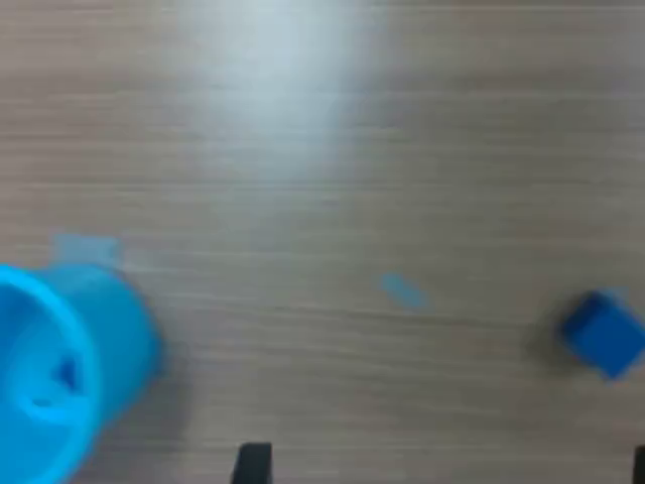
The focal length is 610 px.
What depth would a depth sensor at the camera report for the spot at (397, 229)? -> 29.3 centimeters
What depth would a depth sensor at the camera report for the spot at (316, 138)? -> 29.4 centimeters
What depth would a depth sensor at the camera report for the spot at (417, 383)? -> 29.7 centimeters
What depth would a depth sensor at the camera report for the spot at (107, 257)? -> 31.3 centimeters
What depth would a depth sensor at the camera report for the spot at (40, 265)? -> 31.8 centimeters
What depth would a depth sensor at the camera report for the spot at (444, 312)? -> 29.3 centimeters
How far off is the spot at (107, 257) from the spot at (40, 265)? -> 3.6 centimeters
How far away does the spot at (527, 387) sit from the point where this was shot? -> 29.1 centimeters
